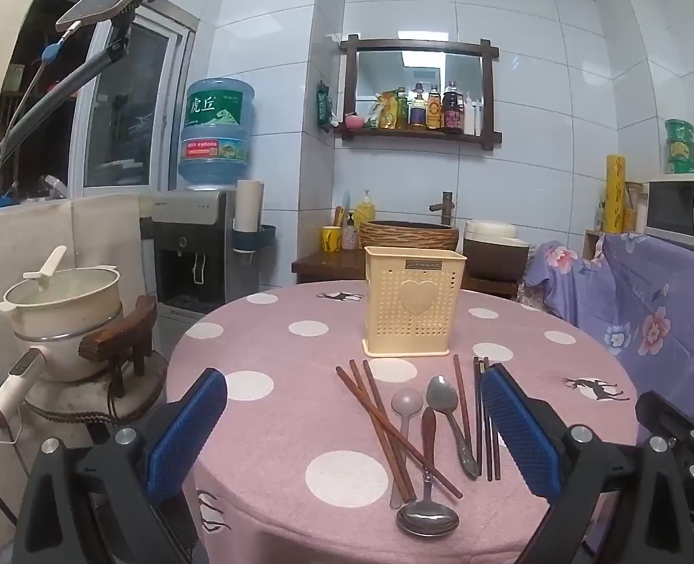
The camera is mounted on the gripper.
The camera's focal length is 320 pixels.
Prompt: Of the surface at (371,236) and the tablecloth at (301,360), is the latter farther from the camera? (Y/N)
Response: N

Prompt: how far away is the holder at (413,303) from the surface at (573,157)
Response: approximately 1380 millimetres

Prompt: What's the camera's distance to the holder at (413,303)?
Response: approximately 442 millimetres

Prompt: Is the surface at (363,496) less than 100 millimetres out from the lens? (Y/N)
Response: N

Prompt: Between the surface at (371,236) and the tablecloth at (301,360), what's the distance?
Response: approximately 745 millimetres

